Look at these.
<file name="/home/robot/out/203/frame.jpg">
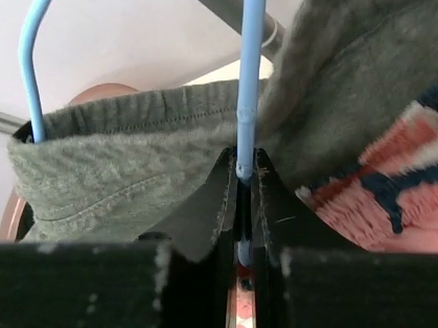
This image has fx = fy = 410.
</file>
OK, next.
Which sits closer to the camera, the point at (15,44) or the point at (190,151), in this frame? point at (190,151)
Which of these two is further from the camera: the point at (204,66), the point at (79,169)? point at (204,66)
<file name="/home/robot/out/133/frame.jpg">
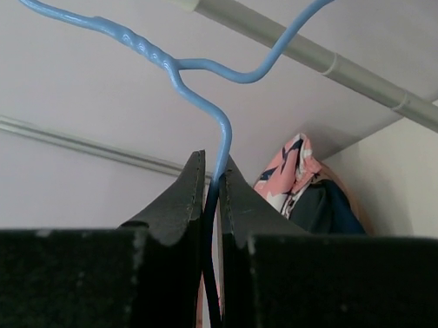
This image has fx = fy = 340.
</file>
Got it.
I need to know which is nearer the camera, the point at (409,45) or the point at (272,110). point at (409,45)
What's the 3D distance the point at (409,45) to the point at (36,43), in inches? 23.1
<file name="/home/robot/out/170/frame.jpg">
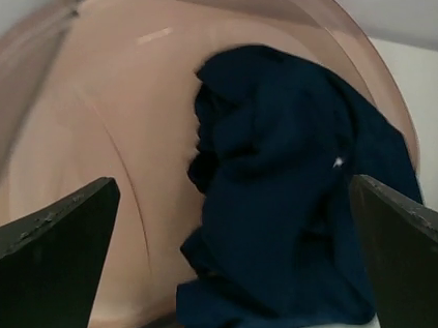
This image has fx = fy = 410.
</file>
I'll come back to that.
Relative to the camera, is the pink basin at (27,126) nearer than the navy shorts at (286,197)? No.
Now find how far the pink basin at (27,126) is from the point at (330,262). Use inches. 14.0
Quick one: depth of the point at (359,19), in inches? 18.9
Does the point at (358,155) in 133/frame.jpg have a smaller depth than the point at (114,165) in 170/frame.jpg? No.
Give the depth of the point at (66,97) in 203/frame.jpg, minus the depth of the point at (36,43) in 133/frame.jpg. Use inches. 8.0
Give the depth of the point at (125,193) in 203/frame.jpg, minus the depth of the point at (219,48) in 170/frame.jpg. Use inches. -12.6
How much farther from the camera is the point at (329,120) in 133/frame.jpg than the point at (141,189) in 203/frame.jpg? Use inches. 19.8
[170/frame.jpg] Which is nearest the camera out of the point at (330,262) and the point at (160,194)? point at (330,262)
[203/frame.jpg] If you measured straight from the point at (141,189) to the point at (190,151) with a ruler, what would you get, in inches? 1.1
